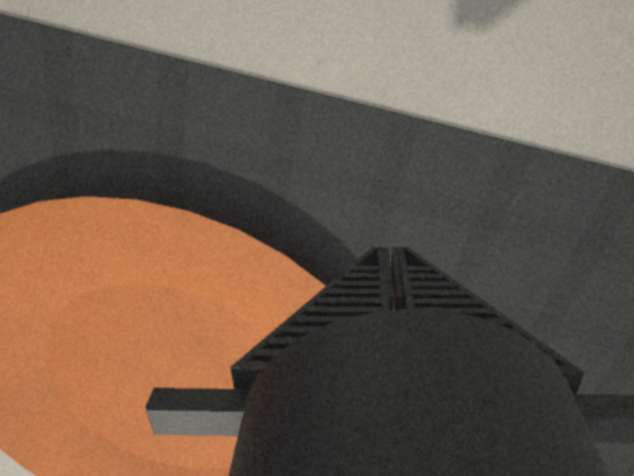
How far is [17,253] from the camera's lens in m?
0.242

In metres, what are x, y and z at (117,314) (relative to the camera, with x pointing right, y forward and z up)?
(-0.103, 0.266, -0.040)

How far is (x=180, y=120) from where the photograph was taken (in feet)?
0.684

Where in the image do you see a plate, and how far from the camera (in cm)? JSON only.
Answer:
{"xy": [97, 340], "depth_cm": 27.9}

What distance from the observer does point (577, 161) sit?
19.1cm

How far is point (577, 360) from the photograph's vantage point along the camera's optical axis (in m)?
0.242

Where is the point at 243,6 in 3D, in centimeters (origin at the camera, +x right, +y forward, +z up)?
(-2.7, 18.3, 8.6)

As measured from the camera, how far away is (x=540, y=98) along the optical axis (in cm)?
18.2

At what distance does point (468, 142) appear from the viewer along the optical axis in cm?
19.4

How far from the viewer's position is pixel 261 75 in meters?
0.195

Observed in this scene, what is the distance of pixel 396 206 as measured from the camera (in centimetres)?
21.4
